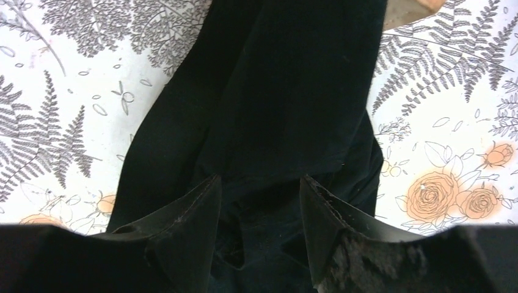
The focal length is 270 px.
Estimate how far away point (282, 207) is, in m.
0.169
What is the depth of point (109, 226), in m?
0.187
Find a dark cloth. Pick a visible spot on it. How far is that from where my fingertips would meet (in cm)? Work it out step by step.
Where the fingertips would meet: pixel (259, 180), depth ≈ 14.9 cm
Dark cloth: pixel (256, 119), depth ≈ 16.1 cm
Forward = object depth − fingertip depth = 16.1 − 14.9 = 1.2 cm
Right of the fingertips ≈ -0.2 cm
Down from the fingertips ≈ -3.6 cm
Total distance = √(forward² + right² + down²) = √(1.2² + (-0.2)² + (-3.6)²) = 3.8 cm
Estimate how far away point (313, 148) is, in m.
0.165
